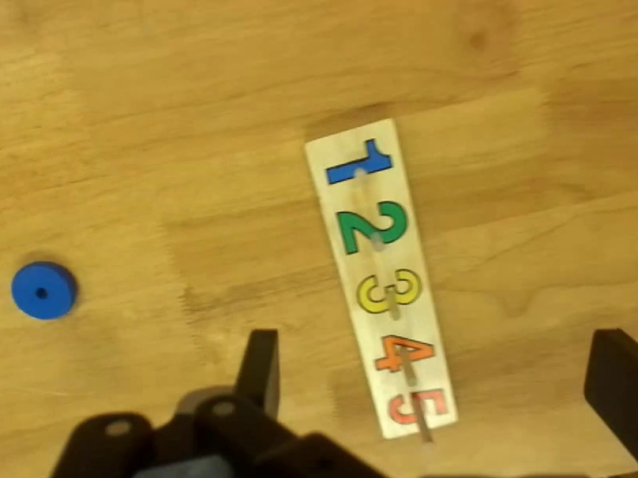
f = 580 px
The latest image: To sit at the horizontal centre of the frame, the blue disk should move right.
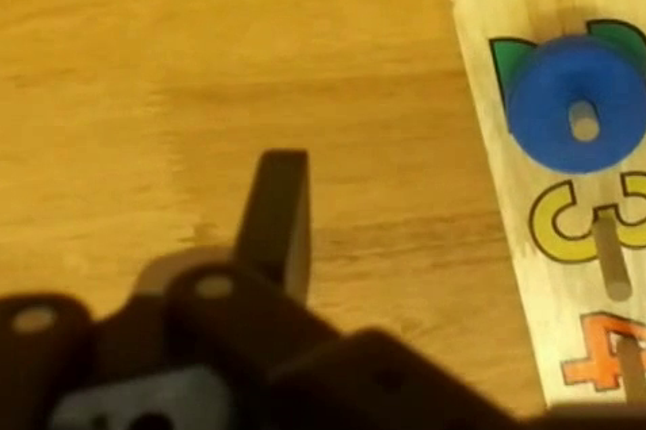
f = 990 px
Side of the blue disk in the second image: right.
